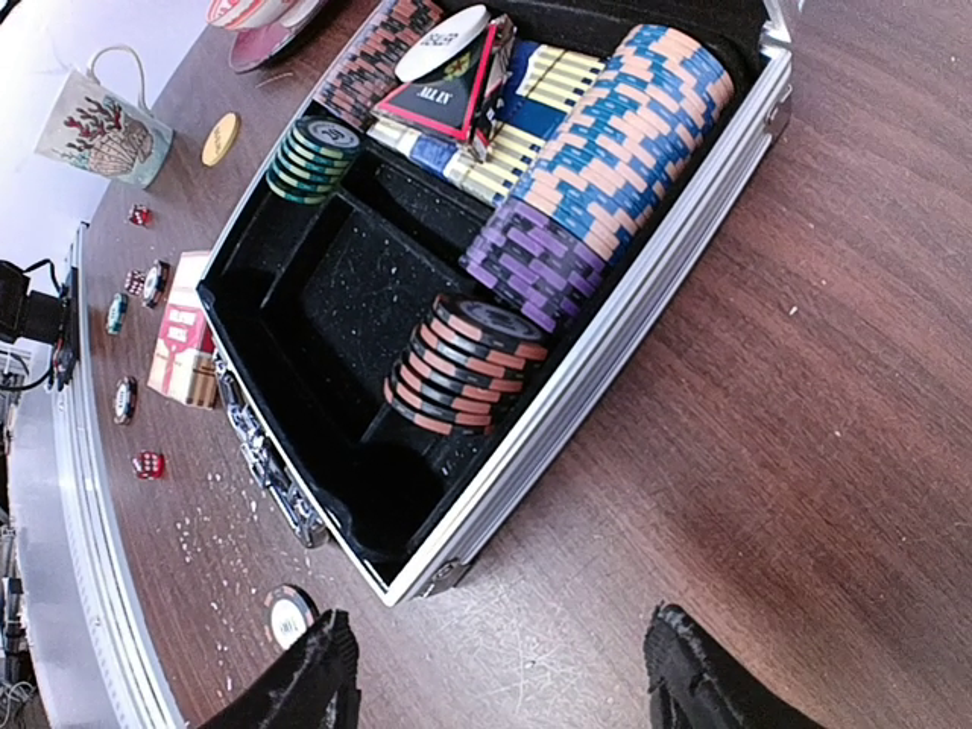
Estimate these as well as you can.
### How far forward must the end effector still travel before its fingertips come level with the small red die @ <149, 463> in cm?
about 17.7 cm

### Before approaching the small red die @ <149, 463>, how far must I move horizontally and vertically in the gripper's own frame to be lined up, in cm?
23.7 cm to the left; 9.5 cm down

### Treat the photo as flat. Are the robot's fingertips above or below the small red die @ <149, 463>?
below

